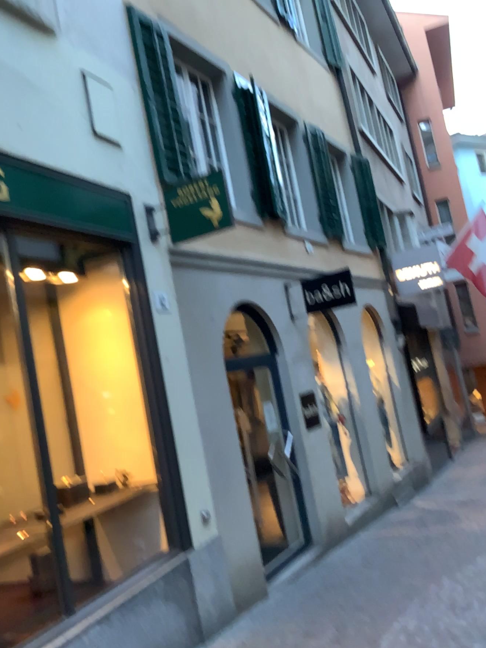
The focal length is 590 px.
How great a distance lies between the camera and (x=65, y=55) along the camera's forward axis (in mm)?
4112

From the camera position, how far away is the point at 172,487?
14.1ft

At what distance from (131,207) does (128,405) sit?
59.0 inches

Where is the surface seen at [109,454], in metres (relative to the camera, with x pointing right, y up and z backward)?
(-1.01, -0.99, -4.45)

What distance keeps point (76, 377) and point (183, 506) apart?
129 cm

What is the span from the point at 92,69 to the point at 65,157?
95cm

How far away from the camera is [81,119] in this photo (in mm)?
4130

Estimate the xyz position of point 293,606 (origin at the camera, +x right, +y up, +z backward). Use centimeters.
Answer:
(39, -216, -454)

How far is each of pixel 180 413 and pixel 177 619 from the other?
55.6 inches

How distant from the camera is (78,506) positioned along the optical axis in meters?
3.92

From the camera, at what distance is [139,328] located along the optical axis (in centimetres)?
442

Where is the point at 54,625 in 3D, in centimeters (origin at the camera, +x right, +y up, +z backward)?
(-104, -166, -326)

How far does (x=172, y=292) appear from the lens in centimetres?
479

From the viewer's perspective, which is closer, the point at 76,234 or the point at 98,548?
the point at 76,234

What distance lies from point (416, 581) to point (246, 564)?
1338mm

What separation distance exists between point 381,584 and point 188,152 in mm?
3706

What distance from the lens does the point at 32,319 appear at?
4.67 metres

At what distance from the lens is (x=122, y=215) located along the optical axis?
435 cm

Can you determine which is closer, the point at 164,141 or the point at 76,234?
the point at 76,234

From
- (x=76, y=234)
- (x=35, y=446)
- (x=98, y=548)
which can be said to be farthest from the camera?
(x=98, y=548)

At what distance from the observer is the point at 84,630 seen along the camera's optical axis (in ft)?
10.7

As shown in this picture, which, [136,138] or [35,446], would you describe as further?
[136,138]

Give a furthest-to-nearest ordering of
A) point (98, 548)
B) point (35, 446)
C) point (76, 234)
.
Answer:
point (98, 548)
point (76, 234)
point (35, 446)
